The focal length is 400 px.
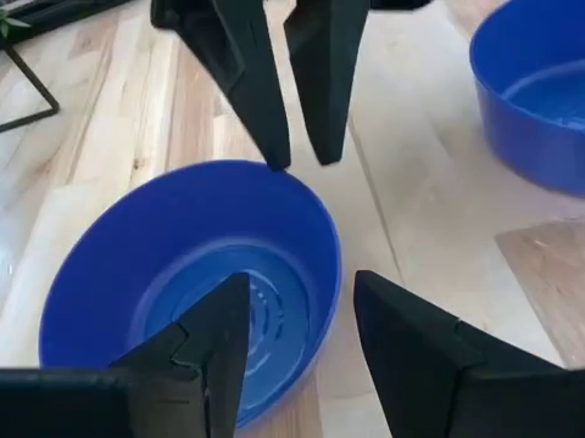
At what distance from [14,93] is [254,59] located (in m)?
0.42

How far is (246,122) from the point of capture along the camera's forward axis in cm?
14.9

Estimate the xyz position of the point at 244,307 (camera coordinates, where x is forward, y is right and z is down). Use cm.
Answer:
(8.8, -1.1, 2.0)

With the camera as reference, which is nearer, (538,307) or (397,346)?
(397,346)

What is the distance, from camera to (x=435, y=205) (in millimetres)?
204

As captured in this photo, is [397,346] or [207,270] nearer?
[397,346]

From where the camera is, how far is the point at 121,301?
18.0cm

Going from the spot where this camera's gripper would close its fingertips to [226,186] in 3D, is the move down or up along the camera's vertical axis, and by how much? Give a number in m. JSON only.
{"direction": "up", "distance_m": 0.035}

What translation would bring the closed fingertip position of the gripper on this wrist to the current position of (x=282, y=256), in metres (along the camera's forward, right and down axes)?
(0.074, -0.009, -0.003)

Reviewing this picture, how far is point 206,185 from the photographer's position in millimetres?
185

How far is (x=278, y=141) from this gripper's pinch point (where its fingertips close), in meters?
0.07

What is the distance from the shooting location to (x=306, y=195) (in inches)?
6.10

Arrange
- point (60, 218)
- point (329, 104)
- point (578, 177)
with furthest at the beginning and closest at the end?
point (60, 218), point (578, 177), point (329, 104)

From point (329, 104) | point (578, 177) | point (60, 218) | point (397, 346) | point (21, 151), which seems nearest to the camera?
point (397, 346)

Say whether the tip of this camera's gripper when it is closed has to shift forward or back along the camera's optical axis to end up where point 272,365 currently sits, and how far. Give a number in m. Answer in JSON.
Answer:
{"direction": "forward", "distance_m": 0.052}

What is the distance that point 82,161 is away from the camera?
30.4 centimetres

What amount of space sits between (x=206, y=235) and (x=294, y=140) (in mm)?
98

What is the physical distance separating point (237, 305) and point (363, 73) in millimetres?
244

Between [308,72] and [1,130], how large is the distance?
1.196 feet

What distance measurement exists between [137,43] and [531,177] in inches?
15.64

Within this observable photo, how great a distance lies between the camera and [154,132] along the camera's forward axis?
0.30 meters

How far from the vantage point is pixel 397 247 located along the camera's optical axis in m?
0.19

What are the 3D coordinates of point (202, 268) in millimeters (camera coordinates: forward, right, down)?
(196, -45, 25)

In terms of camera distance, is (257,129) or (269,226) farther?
(269,226)

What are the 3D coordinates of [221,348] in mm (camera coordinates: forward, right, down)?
(67, -12, 22)

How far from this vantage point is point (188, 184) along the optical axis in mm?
186

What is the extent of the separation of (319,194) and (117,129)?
0.19 meters
